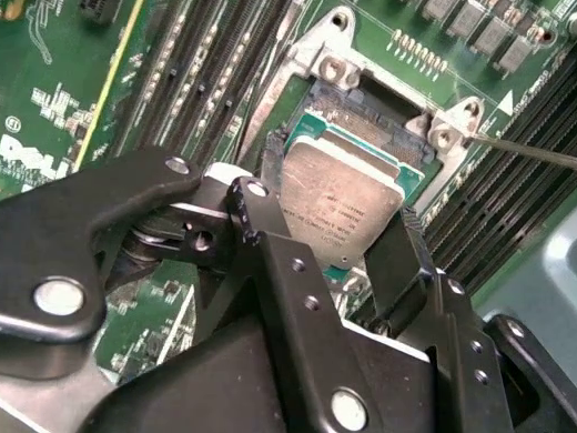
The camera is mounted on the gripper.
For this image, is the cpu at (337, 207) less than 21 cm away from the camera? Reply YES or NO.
YES.
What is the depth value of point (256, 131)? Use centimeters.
15.8 cm.
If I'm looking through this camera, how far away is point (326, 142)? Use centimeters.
14.0 cm.
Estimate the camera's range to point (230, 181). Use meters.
0.124 m.
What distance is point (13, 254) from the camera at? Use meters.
0.064 m.
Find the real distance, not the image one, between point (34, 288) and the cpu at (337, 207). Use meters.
0.098 m.
